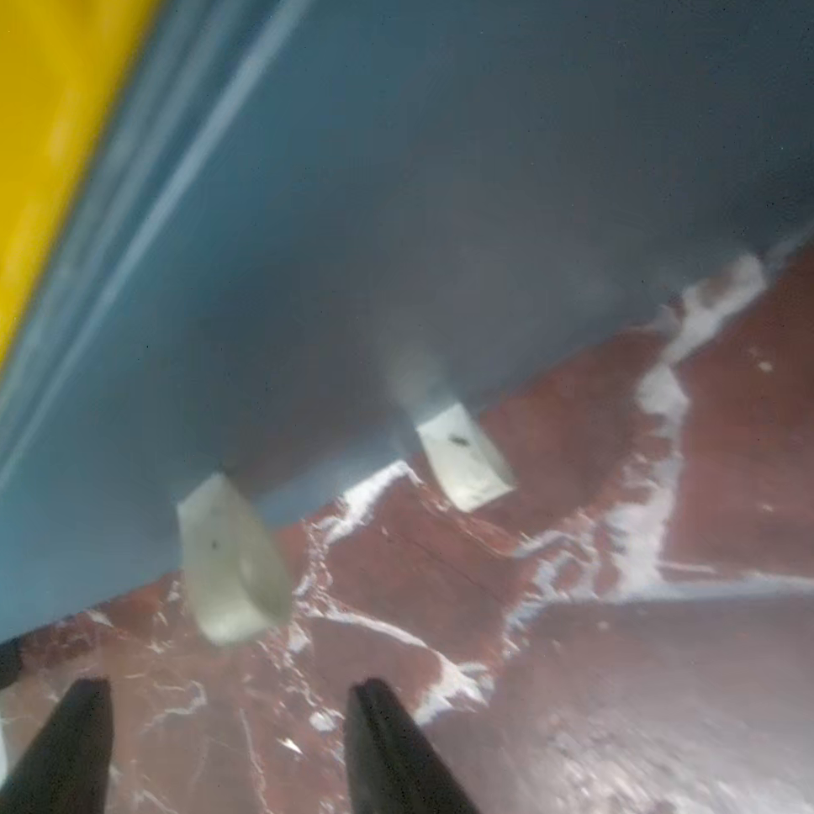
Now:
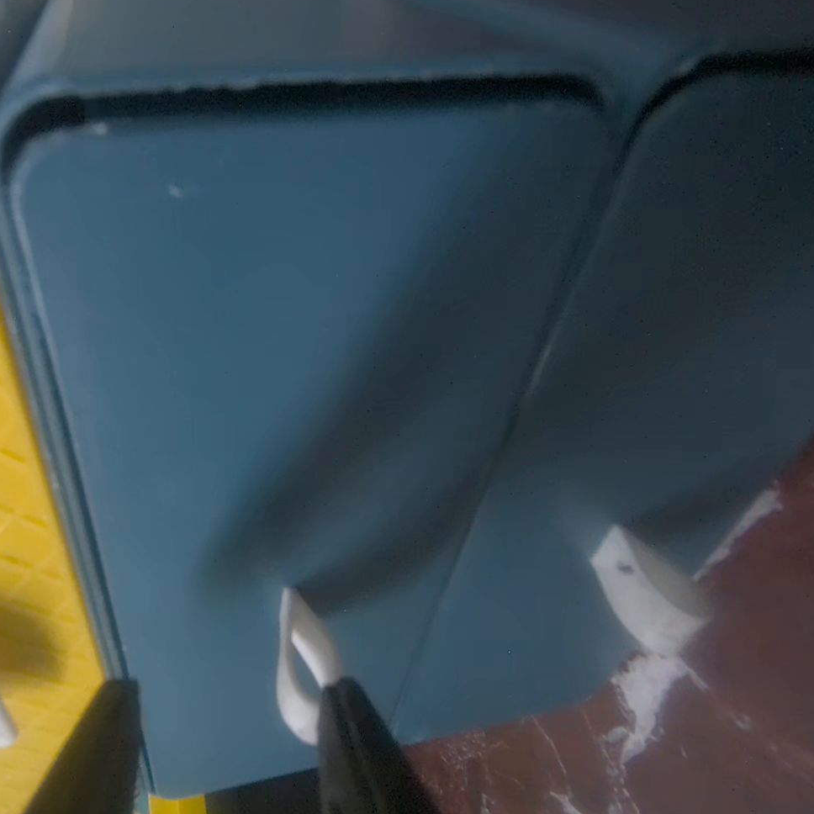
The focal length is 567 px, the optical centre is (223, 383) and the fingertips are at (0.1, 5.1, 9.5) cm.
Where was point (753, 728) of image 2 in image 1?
[450, 509]
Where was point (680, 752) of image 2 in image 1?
[382, 531]
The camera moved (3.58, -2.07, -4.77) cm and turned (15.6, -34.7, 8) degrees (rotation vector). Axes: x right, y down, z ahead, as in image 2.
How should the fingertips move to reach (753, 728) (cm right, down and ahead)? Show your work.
Same point in image 1: (450, 509)
Lens distortion: small
Without the rotation = (450, 509) rotated by (-15.6, 34.7, -8) degrees = (1249, 764)
Disparity in x = 1249 - 753 = 496 px
Pixels from centre = 1249 - 223 = 1026 px
Depth = (focal length * move right - pixels from centre * move ahead) / disparity = (567 * 3.58 - 1026 * (-4.77)) / 496 = (2029.86 - (-4894.02)) / 496 = 6923.88 / 496 = 14.0 cm
Right of the camera: about 13.1 cm
Down from the camera: about 8.0 cm
Offset = (right, down, depth) - fingertips = (13.1, 8.0, 14.0) - (0.1, 5.1, 9.5) = (13.0, 2.9, 4.5) cm
Between the fingers? no
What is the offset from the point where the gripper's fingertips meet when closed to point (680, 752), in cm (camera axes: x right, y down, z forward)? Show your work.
Same point in image 1: (382, 531)
Lens distortion: small
Without the rotation = (382, 531) rotated by (-15.6, 34.7, -8) degrees = (1054, 790)
Disparity in x = 1054 - 680 = 374 px
Pixels from centre = 1054 - 223 = 831 px
Depth = (focal length * move right - pixels from centre * move ahead) / disparity = (567 * 3.58 - 831 * (-4.77)) / 374 = (2029.86 - (-3963.87)) / 374 = 5993.73 / 374 = 16.0 cm
Right of the camera: about 12.9 cm
Down from the camera: about 9.7 cm
Offset = (right, down, depth) - fingertips = (12.9, 9.7, 16.0) - (0.1, 5.1, 9.5) = (12.8, 4.6, 6.5) cm
Between the fingers? no
